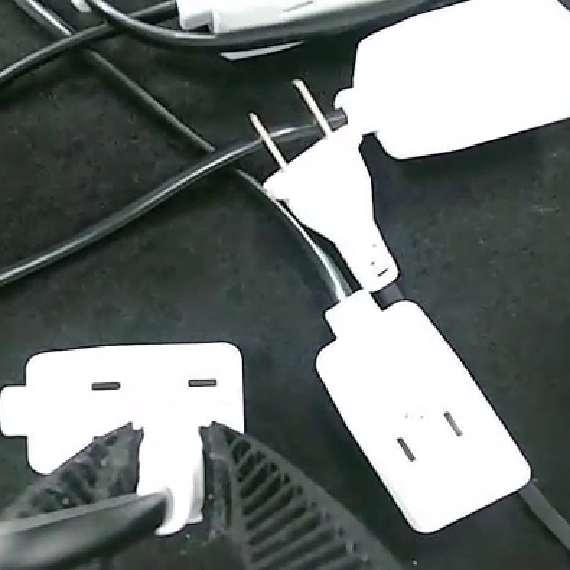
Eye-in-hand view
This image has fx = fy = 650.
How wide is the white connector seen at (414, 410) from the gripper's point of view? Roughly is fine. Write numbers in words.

three centimetres

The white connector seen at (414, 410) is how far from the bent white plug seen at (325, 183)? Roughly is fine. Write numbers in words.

six centimetres

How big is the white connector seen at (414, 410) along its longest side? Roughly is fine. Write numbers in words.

six centimetres

